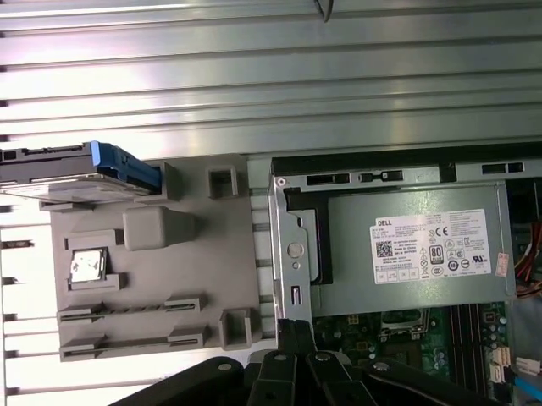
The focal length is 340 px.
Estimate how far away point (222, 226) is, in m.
0.37
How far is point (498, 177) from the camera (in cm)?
21.1
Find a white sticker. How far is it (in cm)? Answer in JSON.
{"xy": [422, 247], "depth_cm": 21.6}
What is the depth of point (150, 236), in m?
0.23
